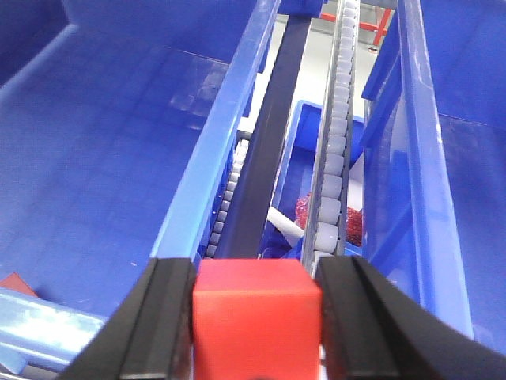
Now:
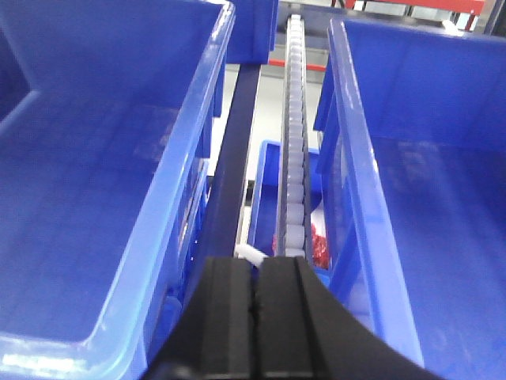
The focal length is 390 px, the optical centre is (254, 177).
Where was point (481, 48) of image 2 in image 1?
out of view
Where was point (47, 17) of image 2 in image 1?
out of view
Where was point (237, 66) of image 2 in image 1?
[286, 17]
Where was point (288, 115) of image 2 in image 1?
[334, 78]
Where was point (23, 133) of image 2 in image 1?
[59, 69]
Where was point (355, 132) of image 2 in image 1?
[422, 111]
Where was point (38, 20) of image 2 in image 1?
out of view
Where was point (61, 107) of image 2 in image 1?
[99, 45]
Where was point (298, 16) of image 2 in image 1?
out of view
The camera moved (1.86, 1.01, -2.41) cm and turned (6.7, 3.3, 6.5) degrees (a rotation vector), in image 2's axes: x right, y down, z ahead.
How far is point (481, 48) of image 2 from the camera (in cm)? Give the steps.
In image 1: out of view, so can't triangulate
Depth ≈ 51.8 cm
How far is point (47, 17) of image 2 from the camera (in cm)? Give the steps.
In image 1: out of view, so can't triangulate
Depth ≈ 53.0 cm
